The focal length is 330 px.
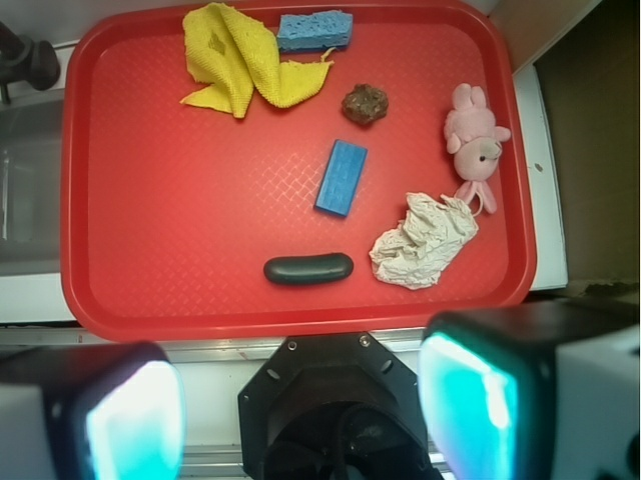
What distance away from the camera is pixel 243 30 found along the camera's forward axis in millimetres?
271

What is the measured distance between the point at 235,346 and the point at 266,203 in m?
0.12

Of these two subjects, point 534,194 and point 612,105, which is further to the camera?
point 534,194

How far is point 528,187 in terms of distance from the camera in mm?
287

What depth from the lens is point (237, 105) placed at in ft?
0.94

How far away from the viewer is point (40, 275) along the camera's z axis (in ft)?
0.92

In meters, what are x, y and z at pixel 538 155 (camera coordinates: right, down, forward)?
(0.233, -0.089, 0.314)

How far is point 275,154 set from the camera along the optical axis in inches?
11.49

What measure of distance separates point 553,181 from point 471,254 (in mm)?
123

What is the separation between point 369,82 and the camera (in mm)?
299

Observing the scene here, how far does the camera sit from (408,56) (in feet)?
0.99

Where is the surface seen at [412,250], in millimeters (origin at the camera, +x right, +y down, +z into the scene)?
(85, 4, 260)

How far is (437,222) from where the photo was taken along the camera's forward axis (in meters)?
0.25

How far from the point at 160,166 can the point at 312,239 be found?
0.15 metres

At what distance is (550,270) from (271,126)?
0.983ft

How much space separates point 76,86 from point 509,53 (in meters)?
0.40

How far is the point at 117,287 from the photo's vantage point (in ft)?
0.92

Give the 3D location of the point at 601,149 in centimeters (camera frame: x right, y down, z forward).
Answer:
(25.8, -8.3, 26.2)

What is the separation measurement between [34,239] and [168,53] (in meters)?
0.21
